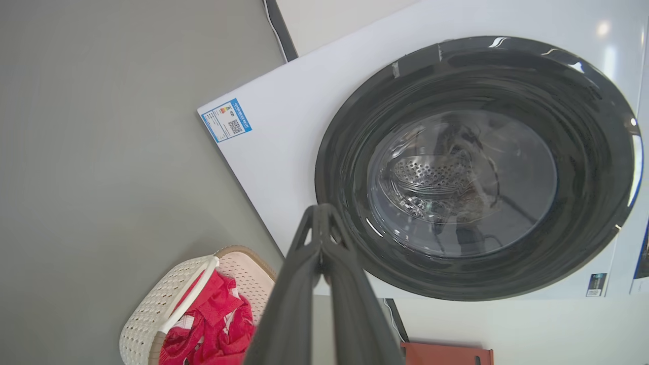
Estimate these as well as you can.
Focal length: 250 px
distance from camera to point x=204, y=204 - 51.3 centimeters
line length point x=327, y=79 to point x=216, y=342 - 47.9 centimeters
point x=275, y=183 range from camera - 52.4 centimeters
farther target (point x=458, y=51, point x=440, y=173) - point x=440, y=173
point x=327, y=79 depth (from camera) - 38.6 centimeters
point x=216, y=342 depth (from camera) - 42.4 centimeters
